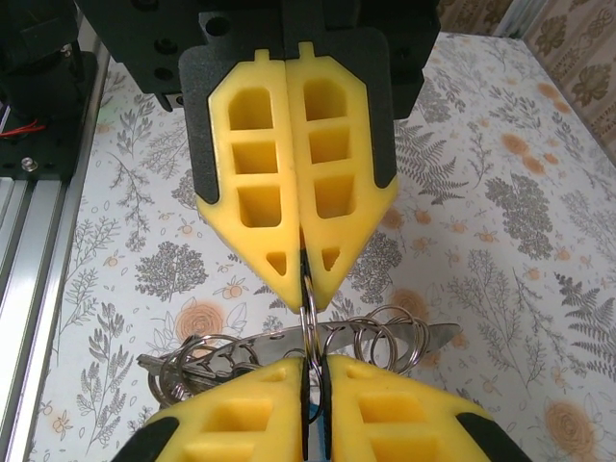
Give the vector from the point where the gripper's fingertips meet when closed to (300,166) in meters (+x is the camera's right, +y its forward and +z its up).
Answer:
(-0.004, 0.001, 0.052)

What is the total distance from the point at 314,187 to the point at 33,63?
0.38 m

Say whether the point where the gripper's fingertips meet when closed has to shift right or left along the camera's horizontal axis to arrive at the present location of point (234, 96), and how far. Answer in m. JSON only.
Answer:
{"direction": "left", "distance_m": 0.020}

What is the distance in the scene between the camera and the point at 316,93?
96 mm

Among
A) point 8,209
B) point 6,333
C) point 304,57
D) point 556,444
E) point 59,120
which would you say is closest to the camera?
point 304,57

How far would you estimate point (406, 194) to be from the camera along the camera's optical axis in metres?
0.45

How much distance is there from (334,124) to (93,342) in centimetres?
29.9

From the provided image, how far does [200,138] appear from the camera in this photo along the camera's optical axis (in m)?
0.09

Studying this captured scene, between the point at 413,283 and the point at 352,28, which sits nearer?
the point at 352,28

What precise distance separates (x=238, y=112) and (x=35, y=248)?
0.33 m

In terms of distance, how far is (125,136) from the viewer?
418 millimetres

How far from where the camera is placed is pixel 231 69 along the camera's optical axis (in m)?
0.09

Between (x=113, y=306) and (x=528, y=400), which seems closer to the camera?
(x=113, y=306)

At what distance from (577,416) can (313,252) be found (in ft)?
1.25

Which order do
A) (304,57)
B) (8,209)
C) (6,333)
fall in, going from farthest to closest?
1. (8,209)
2. (6,333)
3. (304,57)

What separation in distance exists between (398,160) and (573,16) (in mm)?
486

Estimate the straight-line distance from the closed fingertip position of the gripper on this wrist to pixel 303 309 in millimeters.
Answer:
16

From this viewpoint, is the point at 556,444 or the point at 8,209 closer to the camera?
the point at 556,444

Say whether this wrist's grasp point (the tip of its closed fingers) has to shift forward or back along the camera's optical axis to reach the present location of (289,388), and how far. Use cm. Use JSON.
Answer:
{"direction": "back", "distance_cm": 2.0}

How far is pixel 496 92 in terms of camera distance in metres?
0.60

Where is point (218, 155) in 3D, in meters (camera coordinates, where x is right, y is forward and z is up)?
(-0.023, 0.092, 0.019)

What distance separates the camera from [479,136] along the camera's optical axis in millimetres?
530

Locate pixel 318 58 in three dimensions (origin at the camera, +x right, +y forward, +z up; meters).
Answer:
(0.002, 0.092, 0.043)

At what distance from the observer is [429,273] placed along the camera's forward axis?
1.288 feet

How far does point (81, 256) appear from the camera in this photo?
1.103 feet

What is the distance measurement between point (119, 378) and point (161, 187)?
0.622 ft

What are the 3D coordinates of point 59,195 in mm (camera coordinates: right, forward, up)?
(-248, 367, 34)
